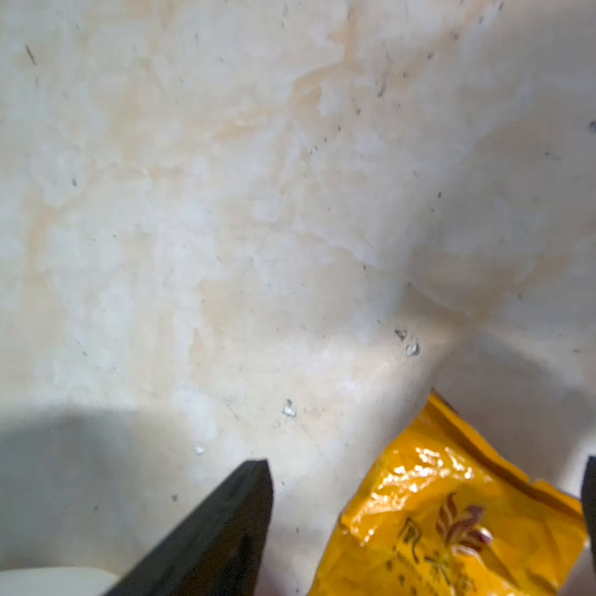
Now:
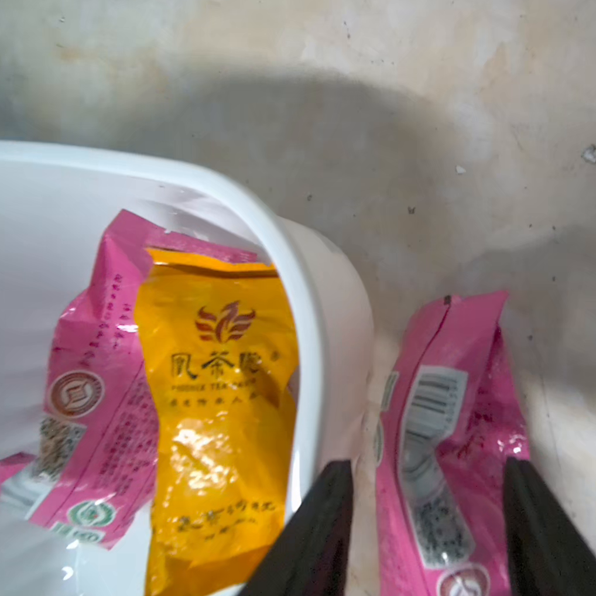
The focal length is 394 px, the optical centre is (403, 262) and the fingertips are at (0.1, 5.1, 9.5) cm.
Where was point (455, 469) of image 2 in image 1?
out of view
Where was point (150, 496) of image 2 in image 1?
out of view
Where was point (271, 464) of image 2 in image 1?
out of view
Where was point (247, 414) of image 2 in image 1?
out of view
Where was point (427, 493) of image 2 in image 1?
out of view
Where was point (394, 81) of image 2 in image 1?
[128, 384]
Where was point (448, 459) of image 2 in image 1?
out of view
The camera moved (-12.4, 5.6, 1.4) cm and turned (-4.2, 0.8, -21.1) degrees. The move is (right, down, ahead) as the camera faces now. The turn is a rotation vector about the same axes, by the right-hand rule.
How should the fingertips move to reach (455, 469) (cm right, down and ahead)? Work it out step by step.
Same point in image 1: out of view, so can't triangulate
Depth by eye ≈ 10.4 cm
Right of the camera ≈ 1.4 cm
Down from the camera ≈ 5.1 cm
From the fingertips = (right, down, depth) − fingertips = (1.4, 5.1, 10.4) − (0.1, 5.1, 9.5) = (1.3, 0.0, 0.9) cm
Between the fingers? maybe
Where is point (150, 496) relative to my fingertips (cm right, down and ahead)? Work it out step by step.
Same point in image 1: out of view, so can't triangulate
Depth by eye ≈ 14.2 cm
Right of the camera ≈ -9.2 cm
Down from the camera ≈ 7.9 cm
From the fingertips = (right, down, depth) − fingertips = (-9.2, 7.9, 14.2) − (0.1, 5.1, 9.5) = (-9.3, 2.8, 4.7) cm
Between the fingers? no
